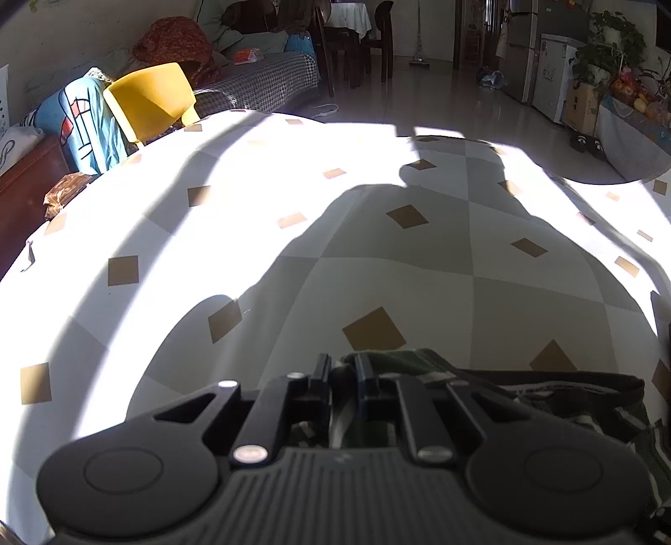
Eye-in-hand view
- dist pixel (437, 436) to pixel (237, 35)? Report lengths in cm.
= 220.2
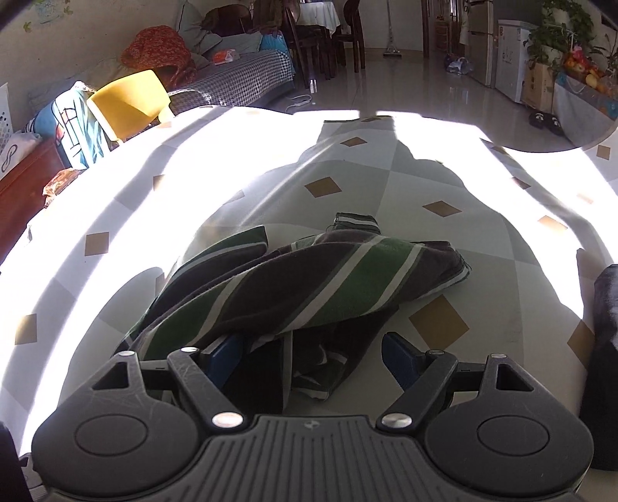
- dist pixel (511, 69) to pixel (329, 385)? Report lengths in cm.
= 263.1
